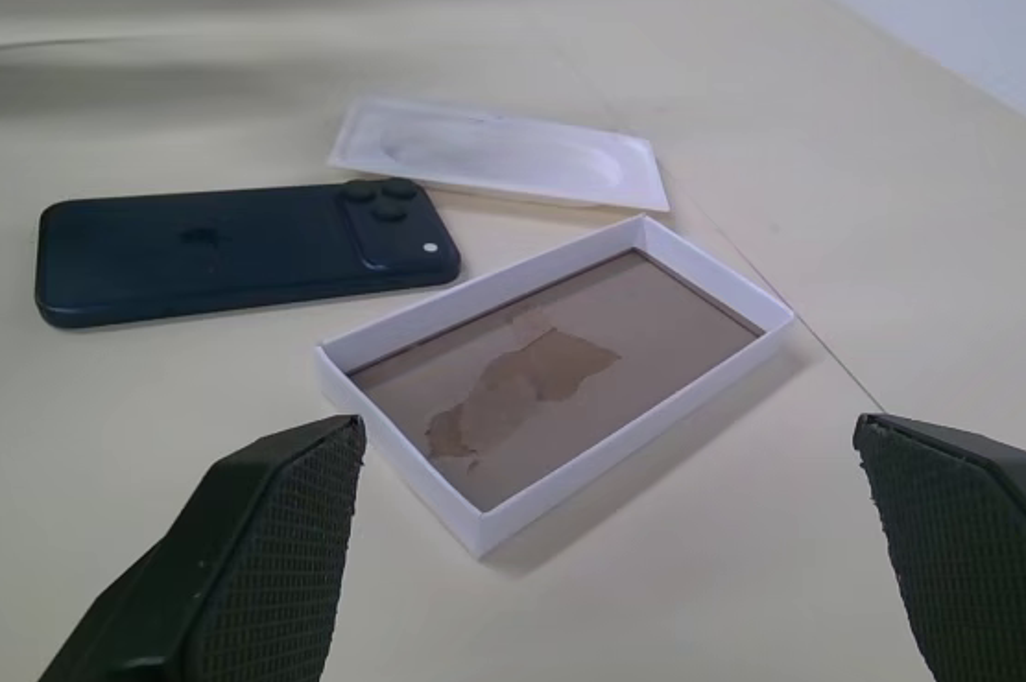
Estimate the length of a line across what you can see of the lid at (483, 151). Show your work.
Physical size ≈ 16.6 cm
Edges: (341, 131), (658, 177)
Size in the image = √((658 − 341)² + (177 − 131)²) = 320 px
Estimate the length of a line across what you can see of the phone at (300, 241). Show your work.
Physical size ≈ 15.4 cm
Edges: (38, 268), (444, 227)
Size in the image = √((444 − 38)² + (268 − 227)²) = 408 px
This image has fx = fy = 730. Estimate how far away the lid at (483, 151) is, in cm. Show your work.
Depth = focal length × physical size ÷ size in the image = 730 × 16.6 ÷ 320 = 37.9 cm
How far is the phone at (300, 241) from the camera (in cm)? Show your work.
Depth = focal length × physical size ÷ size in the image = 730 × 15.4 ÷ 408 = 27.6 cm
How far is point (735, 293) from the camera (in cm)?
31.0
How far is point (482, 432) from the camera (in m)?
0.239
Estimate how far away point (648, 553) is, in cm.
21.4
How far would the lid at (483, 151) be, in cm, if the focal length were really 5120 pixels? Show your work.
Depth = focal length × physical size ÷ size in the image = 5120 × 16.6 ÷ 320 = 265.6 cm
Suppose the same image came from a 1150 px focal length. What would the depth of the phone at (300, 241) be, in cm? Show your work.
Depth = focal length × physical size ÷ size in the image = 1150 × 15.4 ÷ 408 = 43.4 cm
